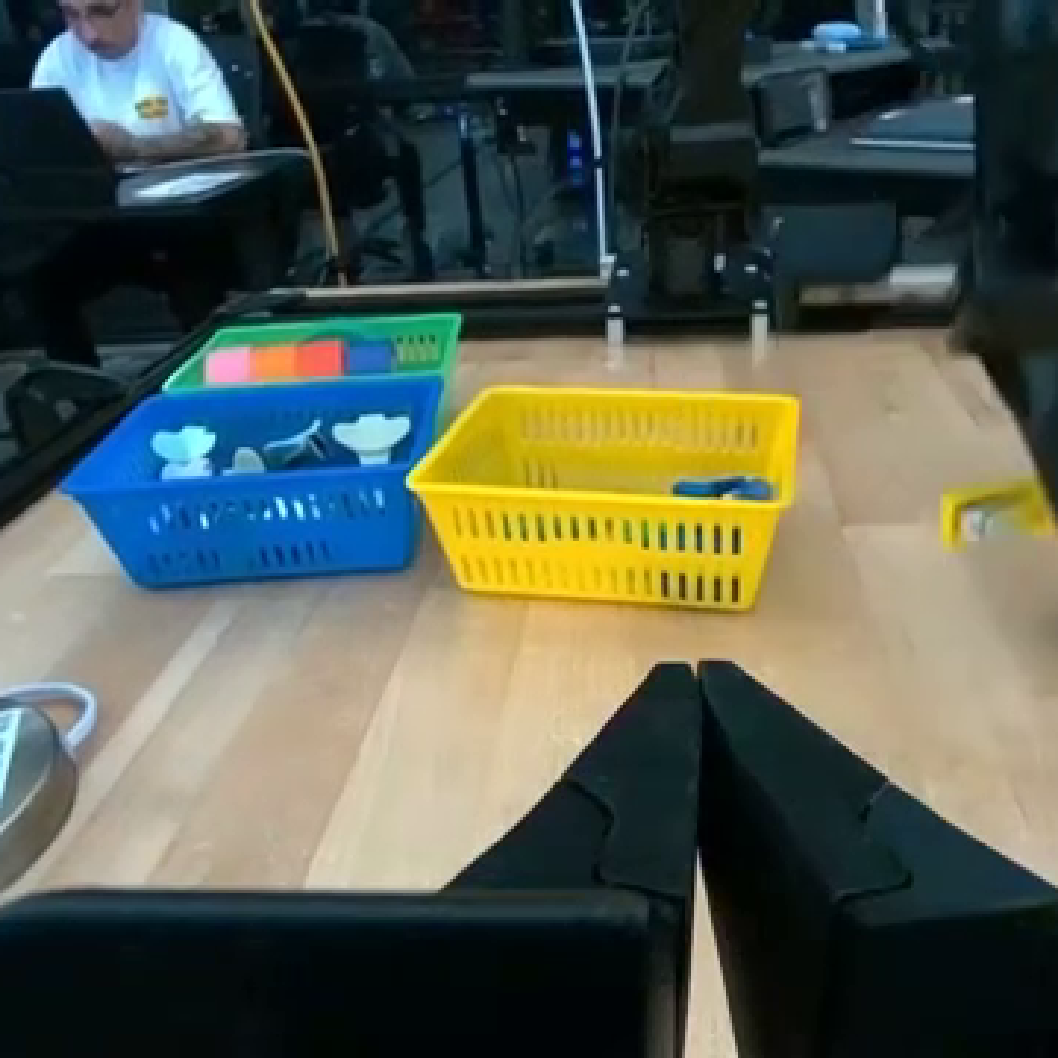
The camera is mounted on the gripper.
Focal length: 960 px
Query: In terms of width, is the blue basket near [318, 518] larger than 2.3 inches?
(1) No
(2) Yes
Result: 2
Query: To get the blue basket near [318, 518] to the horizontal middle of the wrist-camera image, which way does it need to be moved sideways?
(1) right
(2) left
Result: 1
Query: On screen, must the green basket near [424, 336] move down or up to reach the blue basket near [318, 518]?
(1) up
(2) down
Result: 2
